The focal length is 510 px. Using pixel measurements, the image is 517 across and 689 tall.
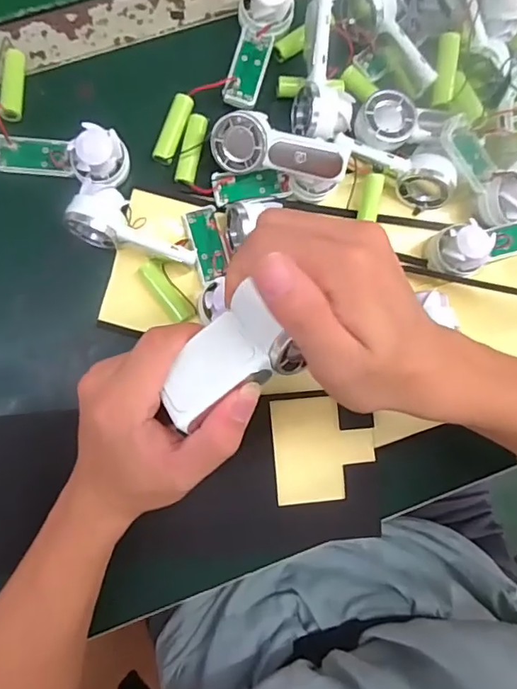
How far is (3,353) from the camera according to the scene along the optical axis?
1.164 ft

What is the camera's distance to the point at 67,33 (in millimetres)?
367

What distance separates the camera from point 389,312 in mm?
234

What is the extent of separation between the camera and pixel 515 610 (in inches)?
18.03

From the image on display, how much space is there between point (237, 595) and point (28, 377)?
28.3 centimetres

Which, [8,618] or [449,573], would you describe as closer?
[8,618]

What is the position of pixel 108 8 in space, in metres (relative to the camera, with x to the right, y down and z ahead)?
(-0.114, -0.253, 0.372)

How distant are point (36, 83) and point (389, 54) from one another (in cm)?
26.4

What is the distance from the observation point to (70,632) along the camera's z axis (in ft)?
0.980

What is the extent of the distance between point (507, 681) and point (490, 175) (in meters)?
0.319

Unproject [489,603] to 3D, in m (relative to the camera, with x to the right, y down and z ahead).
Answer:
(0.199, 0.225, 0.459)

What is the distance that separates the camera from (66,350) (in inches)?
14.09

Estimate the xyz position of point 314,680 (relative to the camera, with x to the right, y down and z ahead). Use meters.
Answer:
(0.037, 0.230, 0.353)

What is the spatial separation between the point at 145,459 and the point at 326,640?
0.272m

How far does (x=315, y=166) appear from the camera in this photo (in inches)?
13.51

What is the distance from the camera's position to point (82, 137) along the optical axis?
33.1 cm

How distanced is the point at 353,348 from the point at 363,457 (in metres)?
0.185

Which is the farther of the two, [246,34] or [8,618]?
[246,34]

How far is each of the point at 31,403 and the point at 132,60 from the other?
0.268 meters

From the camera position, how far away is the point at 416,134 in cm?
36.9

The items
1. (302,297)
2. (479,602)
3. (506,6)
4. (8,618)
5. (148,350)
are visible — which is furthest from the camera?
(479,602)

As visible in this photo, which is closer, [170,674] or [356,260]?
[356,260]

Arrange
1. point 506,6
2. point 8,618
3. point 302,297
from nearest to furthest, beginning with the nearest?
point 302,297, point 8,618, point 506,6
